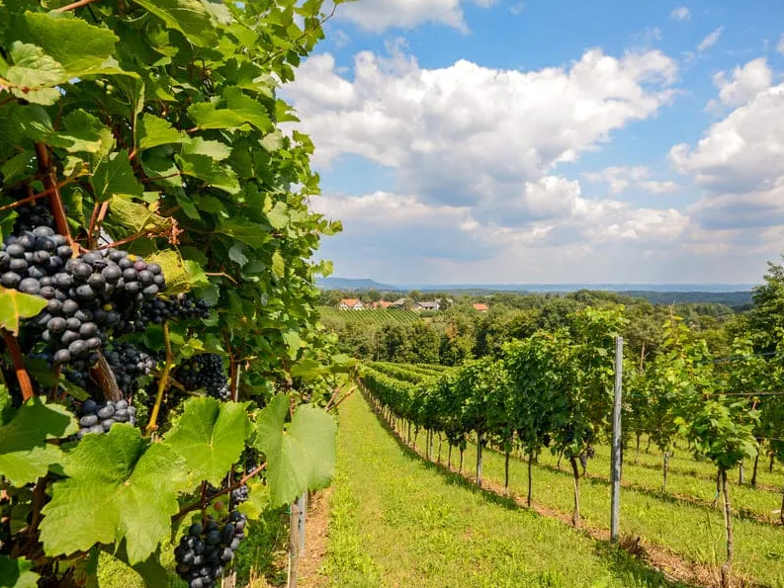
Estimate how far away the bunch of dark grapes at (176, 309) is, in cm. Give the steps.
Edges: (140, 313), (210, 305)
True size ≈ 19.5 cm
Apparent size = sqrt((210 - 140)^2 + (313 - 305)^2) = 70 px
Focal length ≈ 440 px
Depth = focal length * true size / apparent size = 440 * 19.5 / 70 = 122.6 cm
